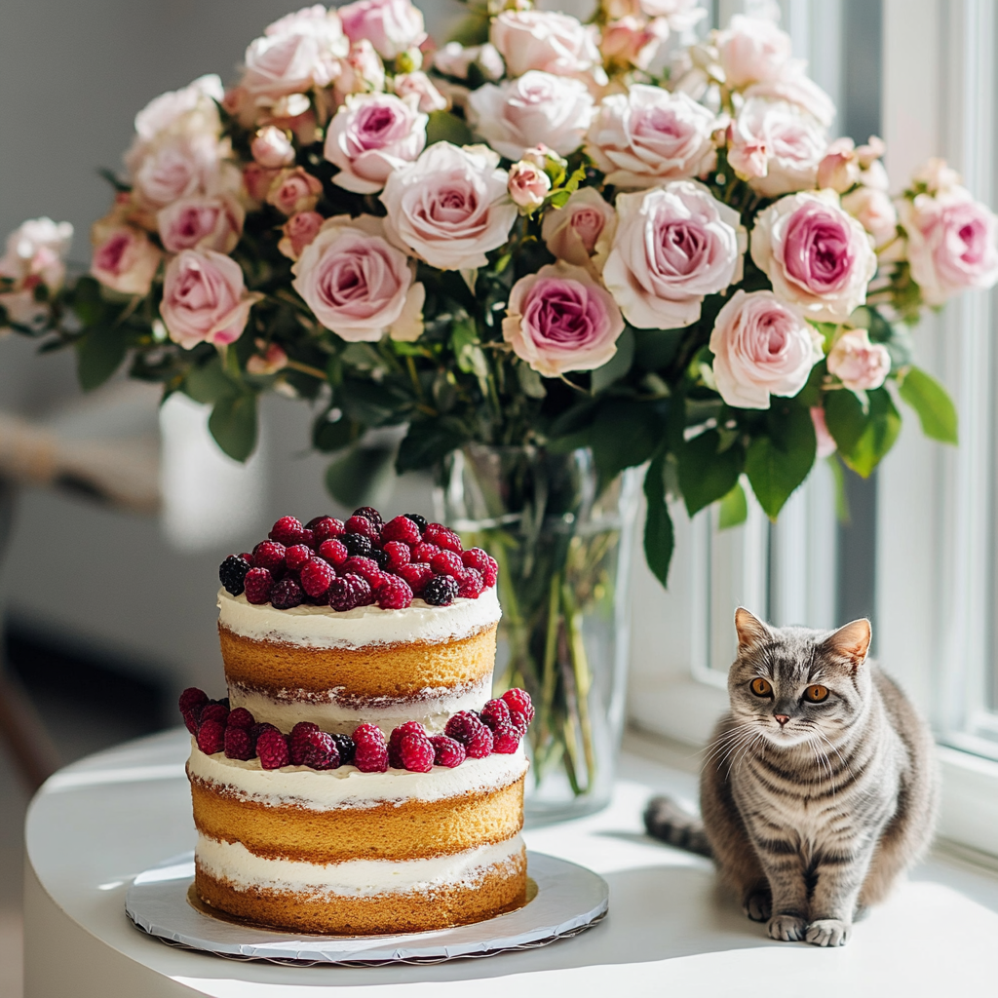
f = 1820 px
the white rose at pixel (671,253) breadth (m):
0.091
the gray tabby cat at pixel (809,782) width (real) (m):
0.169
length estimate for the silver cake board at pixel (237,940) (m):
0.270
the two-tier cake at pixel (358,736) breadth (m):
0.190
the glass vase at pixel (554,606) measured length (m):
0.261
